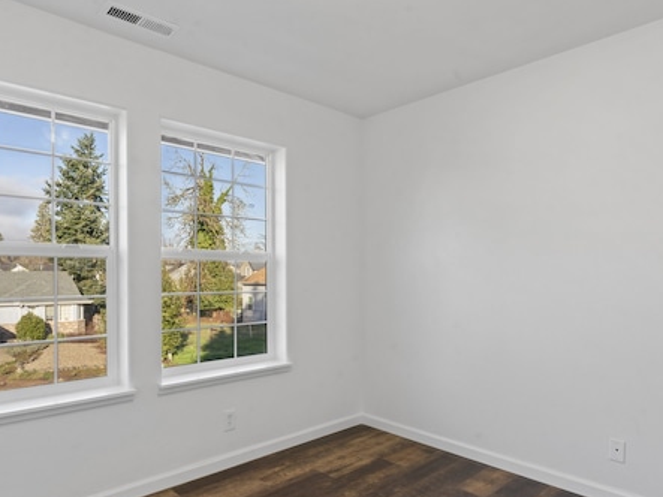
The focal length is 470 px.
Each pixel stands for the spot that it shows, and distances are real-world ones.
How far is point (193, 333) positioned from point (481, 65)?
8.63 ft

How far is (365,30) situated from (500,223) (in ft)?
5.02

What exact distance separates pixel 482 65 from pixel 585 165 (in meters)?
0.93

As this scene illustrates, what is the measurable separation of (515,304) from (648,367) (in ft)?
2.68

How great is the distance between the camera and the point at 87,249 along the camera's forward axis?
2.71 metres

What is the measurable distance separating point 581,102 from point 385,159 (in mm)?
1543

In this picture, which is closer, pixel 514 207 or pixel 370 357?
pixel 514 207

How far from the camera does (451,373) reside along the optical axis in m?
3.48

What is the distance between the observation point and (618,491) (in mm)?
2646

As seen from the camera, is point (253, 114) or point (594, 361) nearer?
point (594, 361)

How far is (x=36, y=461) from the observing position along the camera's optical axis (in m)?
2.35

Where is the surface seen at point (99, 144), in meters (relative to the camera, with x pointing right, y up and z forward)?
(-1.39, 0.62, 2.83)

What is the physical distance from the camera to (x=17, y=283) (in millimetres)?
2476

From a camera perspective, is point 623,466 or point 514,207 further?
point 514,207

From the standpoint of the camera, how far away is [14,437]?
229 centimetres

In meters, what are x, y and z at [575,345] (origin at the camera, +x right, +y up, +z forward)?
(1.49, -0.60, 2.88)

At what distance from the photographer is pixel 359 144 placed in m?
4.23

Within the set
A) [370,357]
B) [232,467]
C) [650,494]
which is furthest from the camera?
[370,357]

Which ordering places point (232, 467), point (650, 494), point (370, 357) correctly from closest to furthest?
point (650, 494) < point (232, 467) < point (370, 357)

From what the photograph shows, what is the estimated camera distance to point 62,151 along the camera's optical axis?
269cm

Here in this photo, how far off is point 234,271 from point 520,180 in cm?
209

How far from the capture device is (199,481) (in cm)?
292

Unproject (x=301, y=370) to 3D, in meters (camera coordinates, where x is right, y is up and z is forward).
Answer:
(-0.24, -0.97, 3.67)
